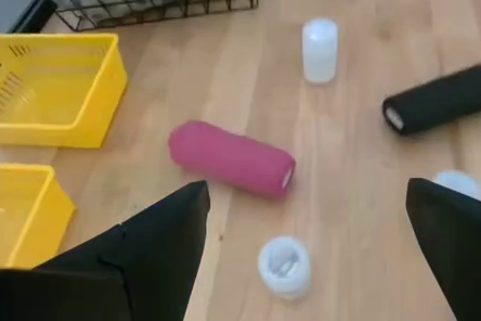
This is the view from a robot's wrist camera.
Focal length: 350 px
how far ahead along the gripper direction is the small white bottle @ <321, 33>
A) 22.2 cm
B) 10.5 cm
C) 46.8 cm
A
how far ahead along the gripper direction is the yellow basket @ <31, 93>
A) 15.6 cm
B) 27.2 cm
B
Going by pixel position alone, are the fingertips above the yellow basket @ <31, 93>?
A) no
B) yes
A
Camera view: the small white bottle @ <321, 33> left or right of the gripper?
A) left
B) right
B
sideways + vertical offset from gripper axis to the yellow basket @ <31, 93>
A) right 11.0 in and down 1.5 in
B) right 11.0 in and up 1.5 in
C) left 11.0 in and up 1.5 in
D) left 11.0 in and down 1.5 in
D
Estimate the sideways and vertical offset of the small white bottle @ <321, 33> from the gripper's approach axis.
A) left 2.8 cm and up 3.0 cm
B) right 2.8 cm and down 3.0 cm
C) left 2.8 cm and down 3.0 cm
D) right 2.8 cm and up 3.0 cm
D
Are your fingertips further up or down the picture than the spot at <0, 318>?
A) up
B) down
A
